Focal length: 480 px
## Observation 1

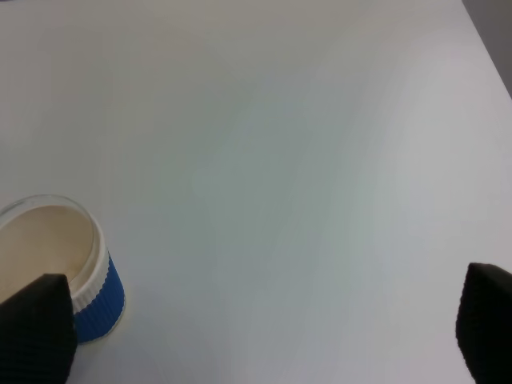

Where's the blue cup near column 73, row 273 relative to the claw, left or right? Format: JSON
{"result": "left"}
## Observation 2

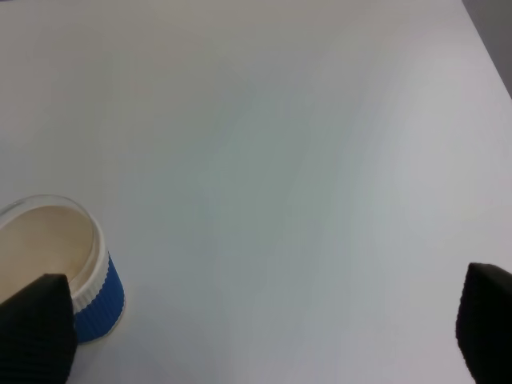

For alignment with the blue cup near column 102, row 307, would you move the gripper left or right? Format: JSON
{"result": "left"}
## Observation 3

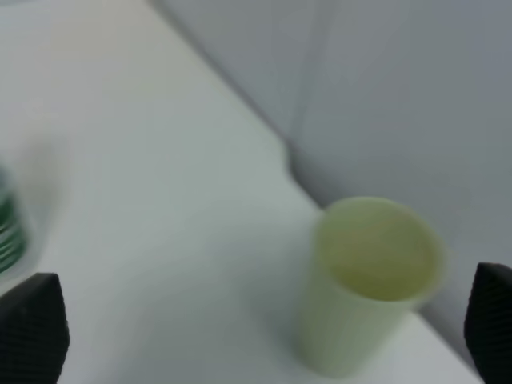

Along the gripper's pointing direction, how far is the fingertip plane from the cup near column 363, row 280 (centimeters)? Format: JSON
{"result_cm": 16.9}
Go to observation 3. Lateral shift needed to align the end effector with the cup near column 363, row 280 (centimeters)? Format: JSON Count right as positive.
{"right_cm": 6.7}
